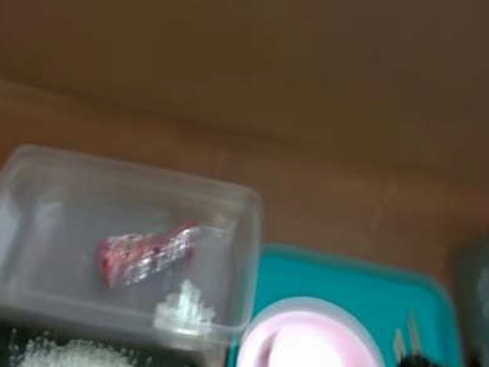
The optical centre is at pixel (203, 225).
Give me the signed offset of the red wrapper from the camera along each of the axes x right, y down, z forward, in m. -0.086, 0.038, 0.525
